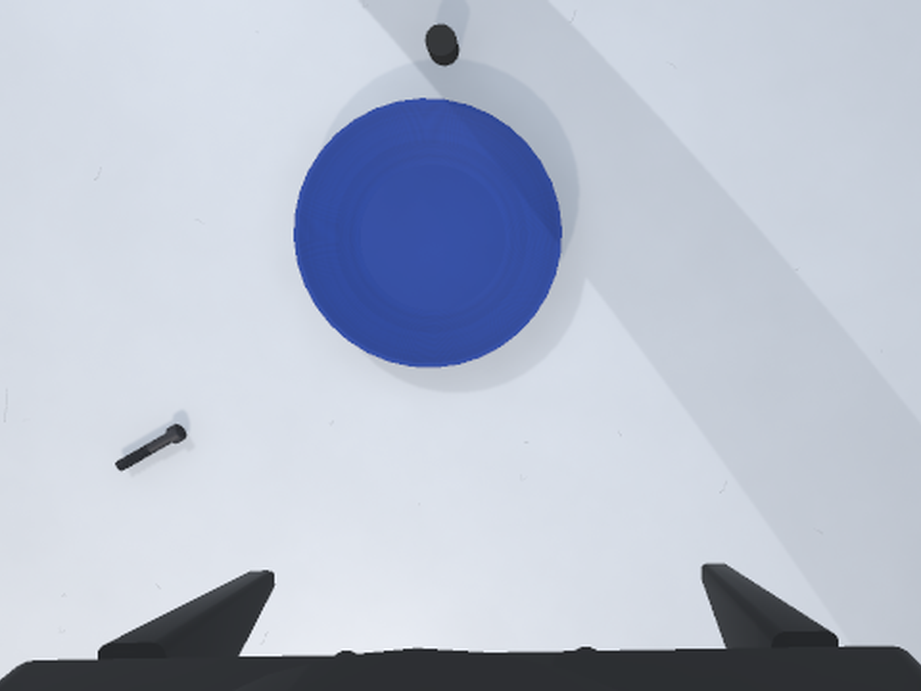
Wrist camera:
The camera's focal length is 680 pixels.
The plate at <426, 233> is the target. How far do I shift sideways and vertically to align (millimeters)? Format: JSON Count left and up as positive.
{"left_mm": 60, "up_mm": 76}
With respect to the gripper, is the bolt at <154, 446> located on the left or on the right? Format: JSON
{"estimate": "left"}
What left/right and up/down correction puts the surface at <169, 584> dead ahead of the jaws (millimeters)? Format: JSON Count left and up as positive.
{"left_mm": 240, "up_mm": -163}
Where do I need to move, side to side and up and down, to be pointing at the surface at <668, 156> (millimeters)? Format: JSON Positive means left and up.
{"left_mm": -102, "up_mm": 128}
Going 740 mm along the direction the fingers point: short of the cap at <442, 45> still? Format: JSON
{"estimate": false}
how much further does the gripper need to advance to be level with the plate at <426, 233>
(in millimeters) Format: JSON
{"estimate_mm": 328}
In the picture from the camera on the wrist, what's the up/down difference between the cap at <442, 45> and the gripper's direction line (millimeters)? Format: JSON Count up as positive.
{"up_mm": 196}
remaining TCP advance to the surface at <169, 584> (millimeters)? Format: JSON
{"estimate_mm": 306}
